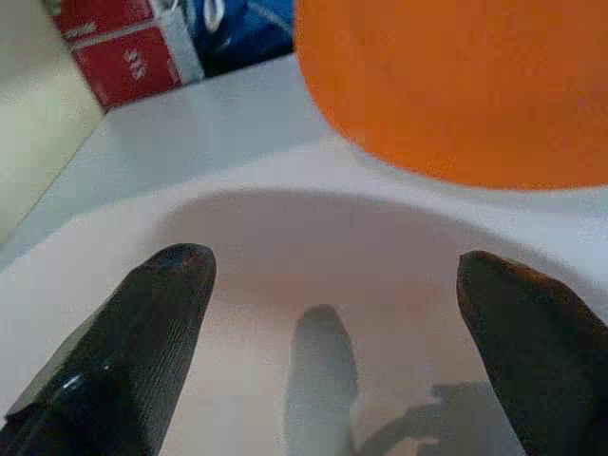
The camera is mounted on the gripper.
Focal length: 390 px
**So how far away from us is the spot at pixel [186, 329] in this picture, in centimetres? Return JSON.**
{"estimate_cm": 8.1}

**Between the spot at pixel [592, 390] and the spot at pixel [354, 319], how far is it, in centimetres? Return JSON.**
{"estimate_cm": 10.3}

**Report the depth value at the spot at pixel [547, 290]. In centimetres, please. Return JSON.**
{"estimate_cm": 7.3}

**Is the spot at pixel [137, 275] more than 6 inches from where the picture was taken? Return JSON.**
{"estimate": false}

